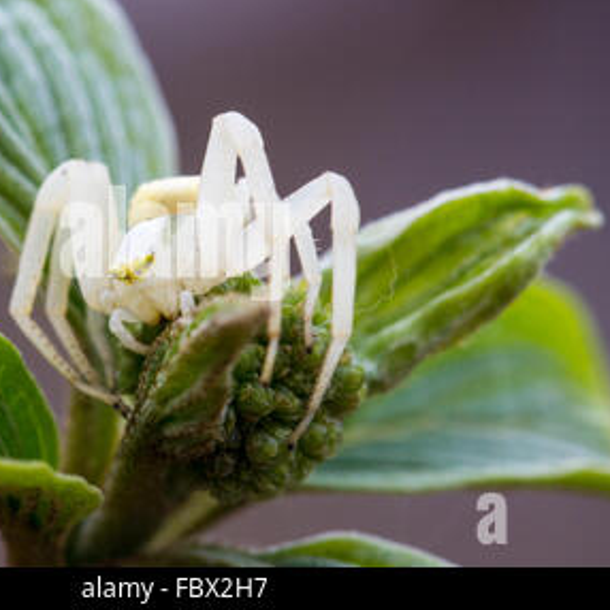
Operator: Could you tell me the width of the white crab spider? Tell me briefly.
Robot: Measured across, the white crab spider comes to 1.6 centimetres.
